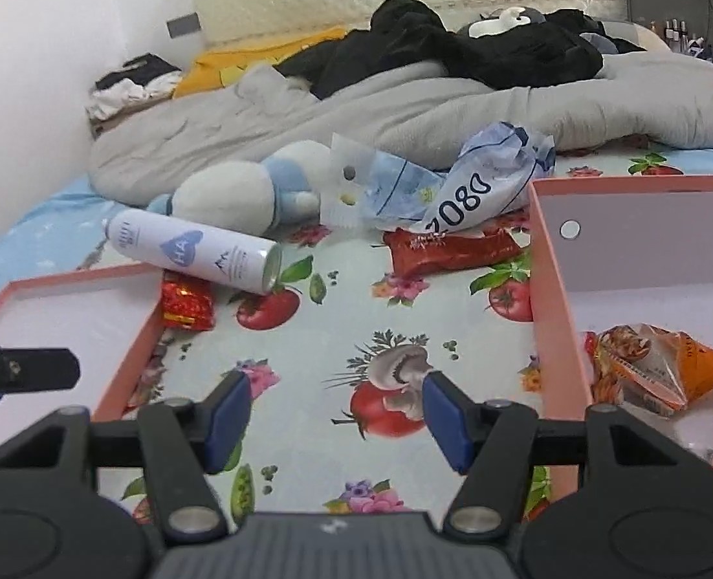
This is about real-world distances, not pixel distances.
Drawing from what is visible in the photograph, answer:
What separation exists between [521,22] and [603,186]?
1214mm

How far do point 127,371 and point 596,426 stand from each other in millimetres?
421

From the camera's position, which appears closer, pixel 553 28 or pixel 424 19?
pixel 553 28

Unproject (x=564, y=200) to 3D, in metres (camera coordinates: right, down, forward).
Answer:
(0.179, -0.075, 0.381)

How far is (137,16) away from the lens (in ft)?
6.05

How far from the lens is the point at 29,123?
138.9 cm

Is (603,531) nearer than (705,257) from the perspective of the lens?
Yes

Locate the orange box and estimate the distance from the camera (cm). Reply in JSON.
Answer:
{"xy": [652, 204], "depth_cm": 36.3}

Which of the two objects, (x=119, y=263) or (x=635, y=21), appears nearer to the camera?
(x=119, y=263)

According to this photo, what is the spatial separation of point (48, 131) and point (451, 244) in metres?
1.71

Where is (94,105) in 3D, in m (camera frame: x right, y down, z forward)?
(-1.098, -0.768, 1.696)

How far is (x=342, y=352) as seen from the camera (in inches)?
16.62

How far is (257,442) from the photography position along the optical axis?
35.0 cm

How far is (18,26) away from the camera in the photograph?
124.5 centimetres

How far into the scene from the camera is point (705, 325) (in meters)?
0.35

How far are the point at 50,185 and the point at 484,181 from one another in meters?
1.66

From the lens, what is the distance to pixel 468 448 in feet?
0.30

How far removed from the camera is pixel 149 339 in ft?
1.50
